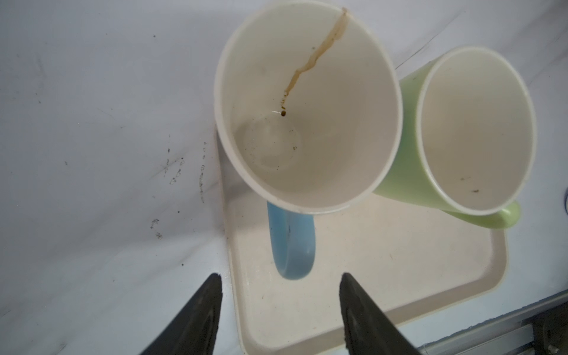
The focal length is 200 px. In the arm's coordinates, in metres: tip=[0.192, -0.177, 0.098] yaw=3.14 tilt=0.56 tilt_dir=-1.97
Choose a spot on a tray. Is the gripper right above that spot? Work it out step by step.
Tray: pixel (423, 260)
Where the gripper would land: (259, 238)
Gap right in the image ≈ 0.179 m
Gap up in the image ≈ -0.035 m
Image right, in the arm's axes = (cos(yaw), sin(yaw)) = (cos(3.14), sin(3.14)) = (-1.000, 0.002)
Image up, in the arm's axes = (-sin(yaw), cos(yaw)) = (-0.002, -1.000)
Move = gap right * image right + gap up * image up = 0.179 * (-1.000, 0.002) + (-0.035) * (-0.002, -1.000) = (-0.179, 0.035) m
Goal = tip + move = (0.192, -0.177) + (-0.179, 0.035) = (0.013, -0.142) m
Length of the move = sqrt((-0.179)^2 + 0.035^2) = 0.182 m
Lined up (within 0.02 m)? 0.182 >= 0.02, so no
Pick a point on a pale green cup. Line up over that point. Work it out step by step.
Pale green cup: pixel (464, 159)
Where the gripper would land: (259, 238)
Gap right in the image ≈ 0.132 m
Gap up in the image ≈ 0.059 m
Image right, in the arm's axes = (cos(yaw), sin(yaw)) = (cos(3.14), sin(3.14)) = (-1.000, 0.002)
Image up, in the arm's axes = (-sin(yaw), cos(yaw)) = (-0.002, -1.000)
Move = gap right * image right + gap up * image up = 0.132 * (-1.000, 0.002) + 0.059 * (-0.002, -1.000) = (-0.132, -0.059) m
Goal = tip + move = (0.192, -0.177) + (-0.132, -0.059) = (0.060, -0.236) m
Length of the move = sqrt((-0.132)^2 + (-0.059)^2) = 0.145 m
Lined up before the move (within 0.02 m)? 0.145 >= 0.02, so no
